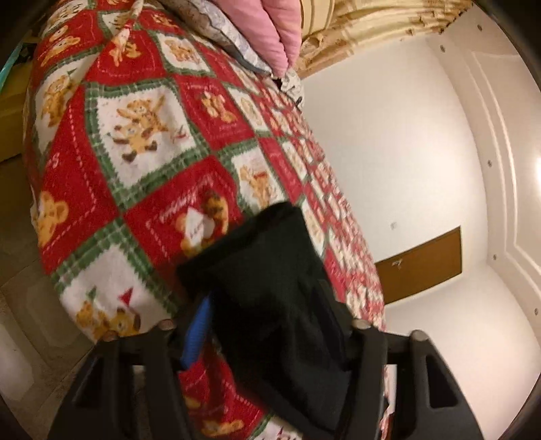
How far away does point (400, 231) sit from the point where this was shot? (in m) Round it. Answer in a sentence. Answer: I'd estimate 2.3 m.
how far between point (108, 259) and point (437, 215)
(in m) Round it. Tell me briefly. Answer: ~3.1 m
Estimate the camera's range to point (136, 265). (in m) Round it. Answer in a sentence. Answer: Its depth is about 0.1 m.
distance from point (336, 101) to point (396, 186)? (in m) Round it. Answer in a sentence. Answer: They're about 1.2 m apart.
Depth of point (148, 210) from the viewer? (in m) Round it. Tell me briefly. Answer: Depth: 0.1 m.
At what distance from the camera does point (437, 215) appear? (in m) Round it. Tell me briefly. Answer: Somewhere near 2.1 m.
At what distance from the camera does point (336, 101) appear? (in m) Round it. Answer in a sentence. Answer: I'd say 1.9 m.
closer one? point (108, 259) / point (396, 186)
Tell me briefly. Answer: Going with point (108, 259).
